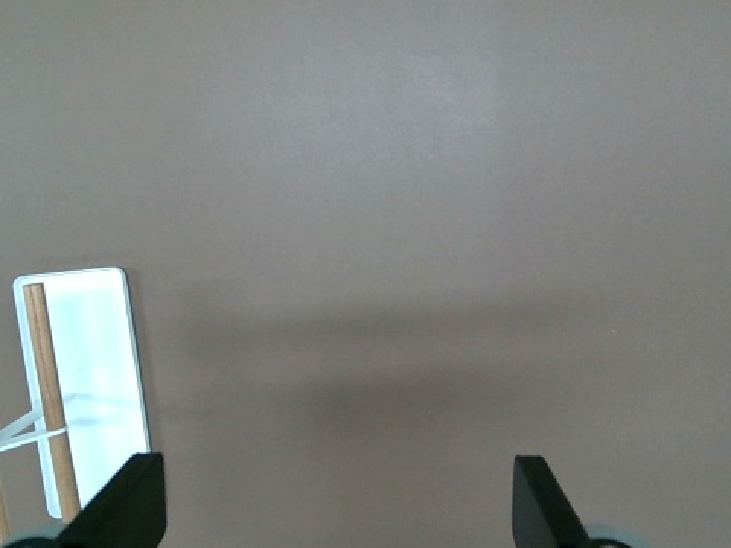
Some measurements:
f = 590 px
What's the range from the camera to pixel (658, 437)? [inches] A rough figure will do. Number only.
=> 22
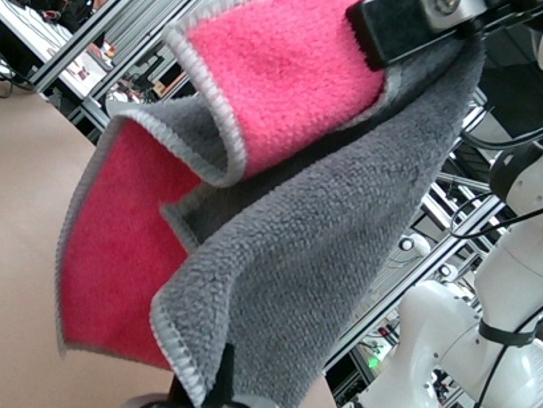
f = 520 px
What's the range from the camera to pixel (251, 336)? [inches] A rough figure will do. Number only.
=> 6
